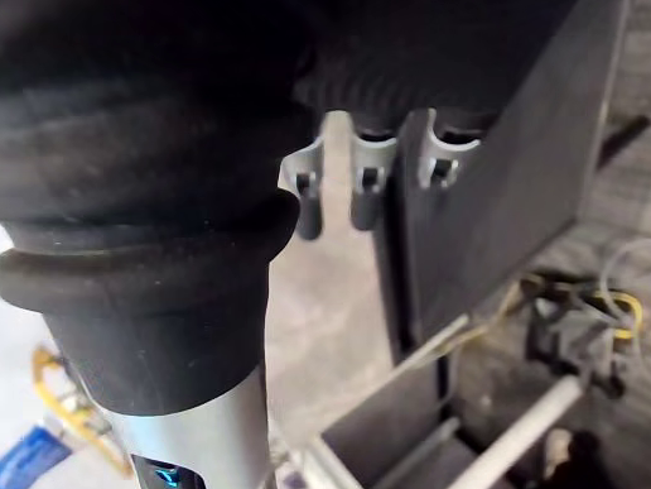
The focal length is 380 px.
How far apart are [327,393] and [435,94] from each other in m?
0.330

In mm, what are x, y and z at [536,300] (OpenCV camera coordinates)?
(520, 137, 919)

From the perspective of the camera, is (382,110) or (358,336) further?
(358,336)

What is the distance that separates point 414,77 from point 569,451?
1354 mm

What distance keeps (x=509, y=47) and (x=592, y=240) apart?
894 mm

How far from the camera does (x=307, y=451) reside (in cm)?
98.3

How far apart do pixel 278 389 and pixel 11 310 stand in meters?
0.538

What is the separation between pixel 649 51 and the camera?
1.883 feet

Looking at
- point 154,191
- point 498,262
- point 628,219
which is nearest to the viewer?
point 154,191

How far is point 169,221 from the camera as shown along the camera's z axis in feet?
0.176

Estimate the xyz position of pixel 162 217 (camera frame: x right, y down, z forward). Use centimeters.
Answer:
(-2.2, -0.3, 5.3)

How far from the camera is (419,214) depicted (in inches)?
13.15

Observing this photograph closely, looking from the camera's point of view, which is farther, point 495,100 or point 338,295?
point 338,295

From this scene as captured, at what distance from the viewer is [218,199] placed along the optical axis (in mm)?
55

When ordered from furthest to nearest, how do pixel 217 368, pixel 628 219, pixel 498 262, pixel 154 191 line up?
1. pixel 628 219
2. pixel 498 262
3. pixel 217 368
4. pixel 154 191

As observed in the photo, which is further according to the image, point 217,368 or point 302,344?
point 302,344

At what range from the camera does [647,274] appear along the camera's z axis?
28.56 inches

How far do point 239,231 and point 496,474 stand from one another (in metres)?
1.054

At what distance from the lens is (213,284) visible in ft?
0.195

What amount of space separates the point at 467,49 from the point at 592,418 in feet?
4.282

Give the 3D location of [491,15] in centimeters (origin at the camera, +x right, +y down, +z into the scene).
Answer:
(2.6, -3.6, 6.2)

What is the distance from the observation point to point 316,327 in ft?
1.020

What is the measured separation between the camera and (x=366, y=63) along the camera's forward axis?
0.213 ft
